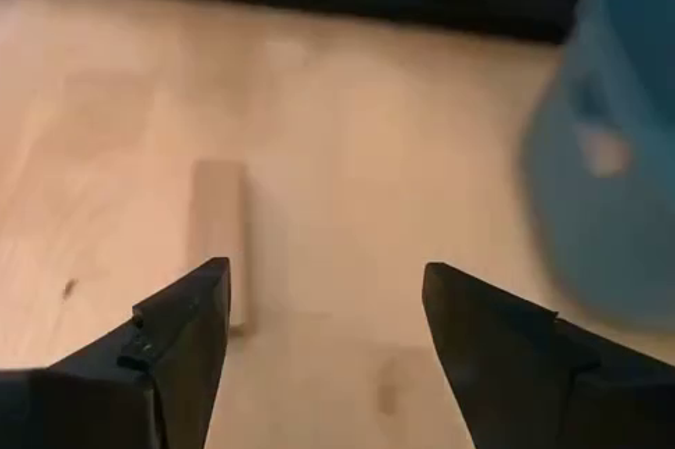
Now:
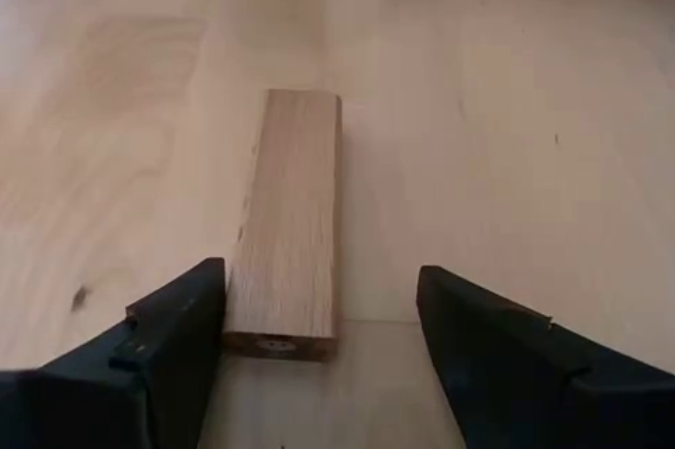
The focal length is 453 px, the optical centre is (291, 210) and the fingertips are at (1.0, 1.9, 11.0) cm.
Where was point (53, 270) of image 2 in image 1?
[51, 270]
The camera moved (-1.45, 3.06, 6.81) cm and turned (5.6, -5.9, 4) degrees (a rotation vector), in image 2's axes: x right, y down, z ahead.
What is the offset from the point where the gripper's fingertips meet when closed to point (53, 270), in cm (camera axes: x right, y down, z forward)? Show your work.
Match in image 1: (51, 270)
Lens distortion: small
Corrected for the turn = (51, 270) rotated by (-5.6, 5.9, -4) degrees = (110, 327)
Disparity in x = 110 − 53 = 57 px
Pixels from centre = 110 − 291 = -181 px
Depth = (focal length × move right − pixels from centre × move ahead) / disparity = (453 × (-1.45) − (-181) × 6.81) / 57 = (-656.85 − (-1232.61)) / 57 = 575.76 / 57 = 10.1 cm
Right of the camera = (x − centre x) × depth / focal length = (53 − 291) × 10.1 / 453 = -5.3 cm
Down from the camera = (y − centre y) × depth / focal length = (270 − 210) × 10.1 / 453 = 1.3 cm
Offset = (right, down, depth) − fingertips = (-5.3, 1.3, 10.1) − (1.0, 1.9, 11.0) = (-6.3, -0.6, -0.9) cm
If I closed now, would that point be between the fingertips? no
